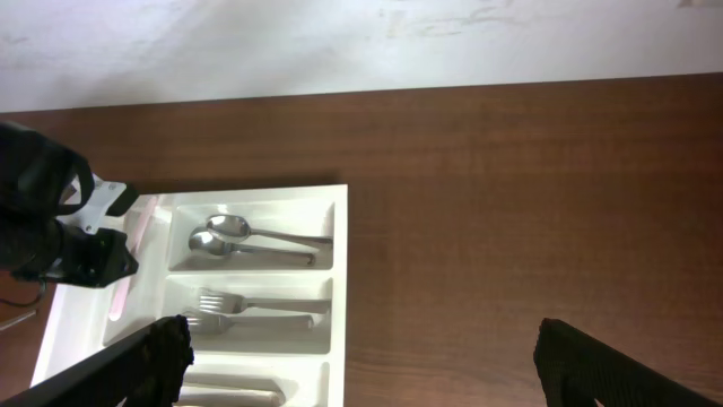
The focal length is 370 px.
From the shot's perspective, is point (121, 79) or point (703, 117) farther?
point (121, 79)

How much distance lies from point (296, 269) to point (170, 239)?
0.196 m

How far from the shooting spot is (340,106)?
60.2 centimetres

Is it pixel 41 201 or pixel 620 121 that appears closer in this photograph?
pixel 41 201

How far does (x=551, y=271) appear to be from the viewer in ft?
1.539

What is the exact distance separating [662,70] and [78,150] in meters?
0.970

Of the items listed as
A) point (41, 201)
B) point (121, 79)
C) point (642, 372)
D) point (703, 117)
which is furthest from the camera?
point (121, 79)

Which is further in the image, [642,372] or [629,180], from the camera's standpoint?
[629,180]

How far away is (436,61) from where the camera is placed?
53.1 cm

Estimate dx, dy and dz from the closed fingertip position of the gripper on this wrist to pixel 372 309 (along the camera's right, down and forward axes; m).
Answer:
(0.019, 0.109, 0.398)

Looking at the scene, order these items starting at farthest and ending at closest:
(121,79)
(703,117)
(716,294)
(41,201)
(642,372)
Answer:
(121,79) > (703,117) > (716,294) > (41,201) > (642,372)

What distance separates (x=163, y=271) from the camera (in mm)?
512

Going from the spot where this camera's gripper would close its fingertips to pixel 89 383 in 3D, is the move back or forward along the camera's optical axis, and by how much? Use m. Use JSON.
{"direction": "back", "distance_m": 0.032}

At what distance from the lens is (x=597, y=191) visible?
1.611ft

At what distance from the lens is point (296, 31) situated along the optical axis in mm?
492

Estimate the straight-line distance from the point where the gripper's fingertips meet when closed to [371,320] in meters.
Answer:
0.413

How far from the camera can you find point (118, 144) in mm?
659

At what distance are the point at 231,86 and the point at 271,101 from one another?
0.070 metres

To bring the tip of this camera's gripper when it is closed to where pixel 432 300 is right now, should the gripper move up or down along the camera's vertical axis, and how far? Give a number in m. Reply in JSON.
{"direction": "down", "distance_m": 0.095}

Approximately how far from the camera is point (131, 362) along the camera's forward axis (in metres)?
0.073

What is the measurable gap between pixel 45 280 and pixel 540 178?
0.605 m

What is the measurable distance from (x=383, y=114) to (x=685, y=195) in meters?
0.421

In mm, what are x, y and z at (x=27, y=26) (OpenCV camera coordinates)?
(-466, -247, 513)

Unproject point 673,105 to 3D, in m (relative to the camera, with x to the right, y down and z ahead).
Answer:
(0.443, -0.135, 0.510)

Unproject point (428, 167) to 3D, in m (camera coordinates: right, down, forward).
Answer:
(0.104, -0.051, 0.543)

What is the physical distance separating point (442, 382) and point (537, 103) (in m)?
0.416

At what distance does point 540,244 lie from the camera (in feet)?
1.581
